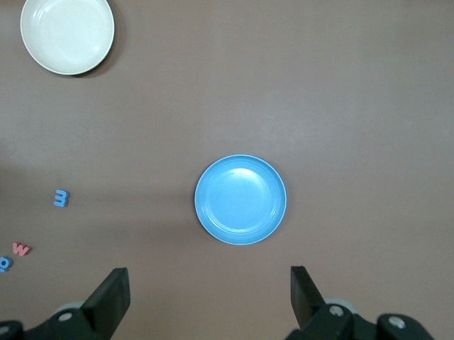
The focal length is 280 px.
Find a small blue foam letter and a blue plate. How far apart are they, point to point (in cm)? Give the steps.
Small blue foam letter: pixel (60, 202), depth ≈ 61.1 cm
Blue plate: pixel (240, 200), depth ≈ 60.6 cm
Offset across the image ≈ 40.2 cm
Depth offset = 61.1 − 60.6 = 0.5 cm
Distance = √(offset across the image² + depth offset²) = √(40.2² + 0.5²) = 40.2 cm
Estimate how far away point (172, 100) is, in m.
0.60
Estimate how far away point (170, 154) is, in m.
0.61
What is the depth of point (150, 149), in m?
0.61
